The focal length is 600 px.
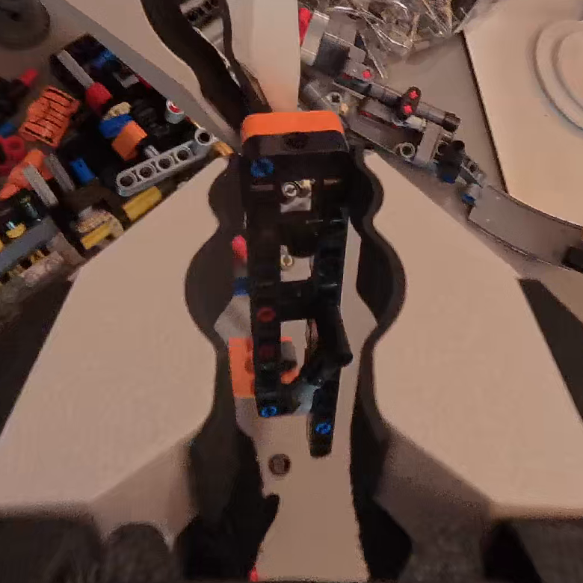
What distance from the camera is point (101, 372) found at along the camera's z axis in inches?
3.13

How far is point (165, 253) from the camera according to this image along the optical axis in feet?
0.33

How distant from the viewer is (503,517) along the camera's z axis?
2.59 inches

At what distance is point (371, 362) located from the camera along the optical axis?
0.266 ft

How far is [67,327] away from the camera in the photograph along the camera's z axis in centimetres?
8.6

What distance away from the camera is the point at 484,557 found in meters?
0.07
